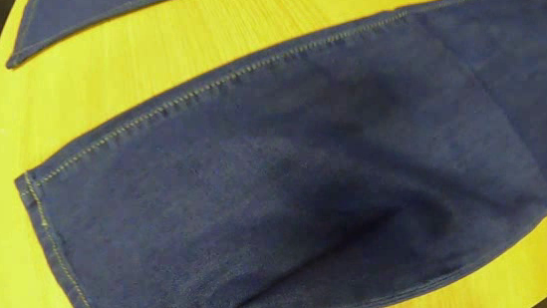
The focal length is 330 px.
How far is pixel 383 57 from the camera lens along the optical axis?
0.620ft

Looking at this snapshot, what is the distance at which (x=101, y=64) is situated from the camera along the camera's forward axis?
0.205 metres

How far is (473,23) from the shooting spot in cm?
20.0

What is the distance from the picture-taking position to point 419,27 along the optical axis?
0.198 m

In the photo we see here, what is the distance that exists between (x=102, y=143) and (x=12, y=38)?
211 millimetres

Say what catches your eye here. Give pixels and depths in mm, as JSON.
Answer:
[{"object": "yellow wooden table", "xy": [37, 133], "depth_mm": 186}]

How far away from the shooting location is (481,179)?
0.516 feet

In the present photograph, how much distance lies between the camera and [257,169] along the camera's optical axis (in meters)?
0.166

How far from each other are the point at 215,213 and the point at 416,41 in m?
0.184

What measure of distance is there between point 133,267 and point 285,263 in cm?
8.2

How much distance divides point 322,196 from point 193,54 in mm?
134

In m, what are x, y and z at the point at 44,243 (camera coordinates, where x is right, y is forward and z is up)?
(-0.143, 0.155, -0.060)

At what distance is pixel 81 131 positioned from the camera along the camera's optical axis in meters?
0.185

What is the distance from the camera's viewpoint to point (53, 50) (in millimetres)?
213

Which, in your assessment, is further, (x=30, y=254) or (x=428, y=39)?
(x=428, y=39)

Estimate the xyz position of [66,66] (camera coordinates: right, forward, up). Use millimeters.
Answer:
(-159, 206, 86)

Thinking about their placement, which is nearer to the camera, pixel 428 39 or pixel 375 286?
pixel 375 286
